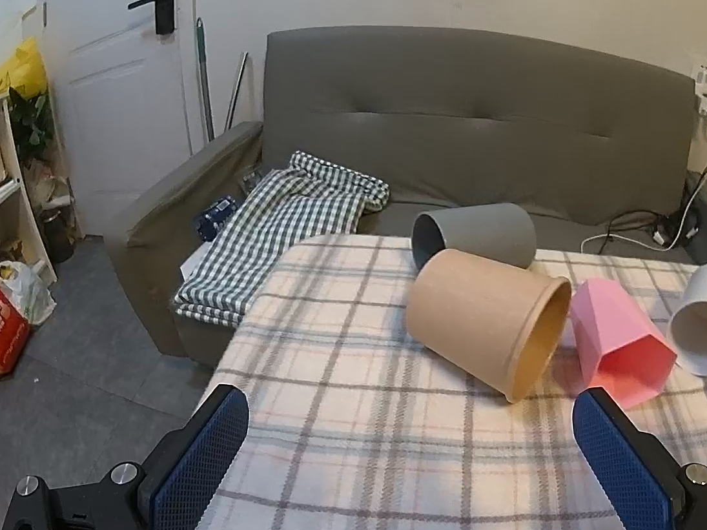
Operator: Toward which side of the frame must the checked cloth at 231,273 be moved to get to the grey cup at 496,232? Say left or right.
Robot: right
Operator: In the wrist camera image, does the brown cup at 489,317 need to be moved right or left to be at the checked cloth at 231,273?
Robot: left
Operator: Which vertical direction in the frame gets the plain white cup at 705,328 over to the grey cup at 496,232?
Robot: up
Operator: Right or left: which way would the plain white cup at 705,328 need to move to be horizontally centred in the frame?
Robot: left
